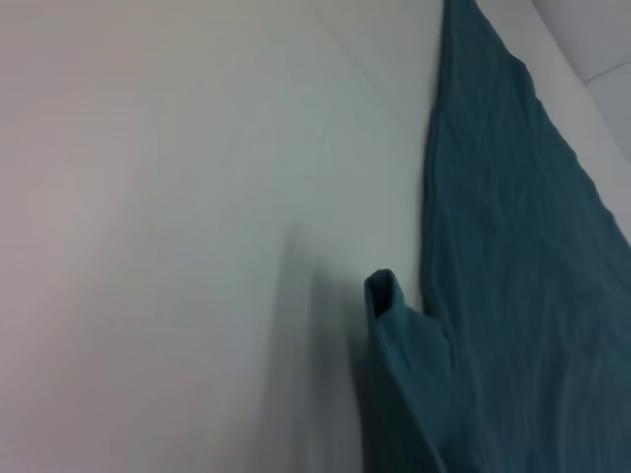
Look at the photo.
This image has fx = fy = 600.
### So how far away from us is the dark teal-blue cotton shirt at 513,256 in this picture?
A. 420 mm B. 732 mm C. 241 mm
A. 420 mm

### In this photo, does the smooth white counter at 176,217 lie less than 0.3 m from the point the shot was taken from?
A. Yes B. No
A. Yes

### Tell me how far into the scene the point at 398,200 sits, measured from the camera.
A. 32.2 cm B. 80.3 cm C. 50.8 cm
A. 32.2 cm

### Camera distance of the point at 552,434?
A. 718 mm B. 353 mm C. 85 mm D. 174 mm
B. 353 mm

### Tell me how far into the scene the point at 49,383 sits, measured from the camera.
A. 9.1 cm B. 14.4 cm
B. 14.4 cm

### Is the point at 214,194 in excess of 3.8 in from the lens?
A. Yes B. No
A. Yes

